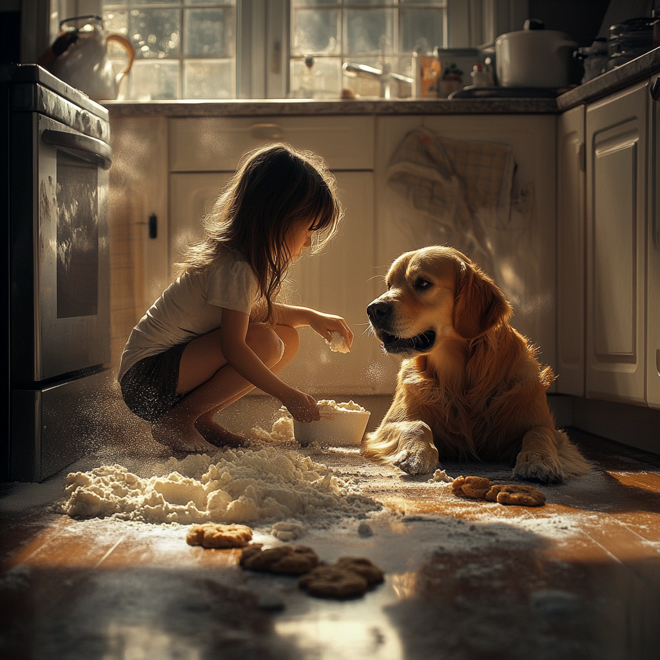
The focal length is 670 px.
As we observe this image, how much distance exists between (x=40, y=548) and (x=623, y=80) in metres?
2.04

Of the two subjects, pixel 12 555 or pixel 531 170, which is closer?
pixel 12 555

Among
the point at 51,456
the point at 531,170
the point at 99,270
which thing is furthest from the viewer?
the point at 531,170

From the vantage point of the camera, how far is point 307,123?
2564 mm

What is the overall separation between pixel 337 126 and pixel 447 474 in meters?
1.47

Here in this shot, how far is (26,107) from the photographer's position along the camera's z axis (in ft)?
5.11

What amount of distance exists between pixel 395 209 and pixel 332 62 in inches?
41.3

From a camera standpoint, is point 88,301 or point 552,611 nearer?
point 552,611

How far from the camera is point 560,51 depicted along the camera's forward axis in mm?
2730

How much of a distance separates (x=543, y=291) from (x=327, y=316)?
955 mm

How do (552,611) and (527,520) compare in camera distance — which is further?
(527,520)

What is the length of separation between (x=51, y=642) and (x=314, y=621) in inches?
11.9

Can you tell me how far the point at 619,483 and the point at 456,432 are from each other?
428 mm

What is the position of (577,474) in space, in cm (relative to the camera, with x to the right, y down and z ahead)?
(61, 36, 166)

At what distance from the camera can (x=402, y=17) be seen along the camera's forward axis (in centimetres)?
317

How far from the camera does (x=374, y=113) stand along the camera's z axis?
101 inches

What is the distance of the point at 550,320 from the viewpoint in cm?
255

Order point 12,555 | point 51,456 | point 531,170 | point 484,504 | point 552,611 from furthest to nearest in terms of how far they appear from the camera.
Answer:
1. point 531,170
2. point 51,456
3. point 484,504
4. point 12,555
5. point 552,611

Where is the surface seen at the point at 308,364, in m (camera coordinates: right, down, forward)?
(-0.08, 0.13, 2.59)

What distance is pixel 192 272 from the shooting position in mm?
1905

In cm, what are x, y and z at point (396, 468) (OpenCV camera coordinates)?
(17, 35, 170)

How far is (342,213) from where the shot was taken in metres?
2.48

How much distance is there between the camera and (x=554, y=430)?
1863 mm
